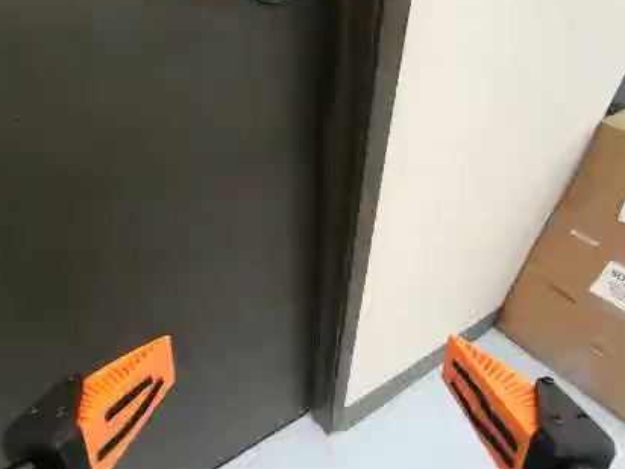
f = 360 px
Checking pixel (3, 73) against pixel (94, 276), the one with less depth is pixel (3, 73).
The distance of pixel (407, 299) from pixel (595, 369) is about 61.5 cm.
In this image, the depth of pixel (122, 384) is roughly 13.5 cm.
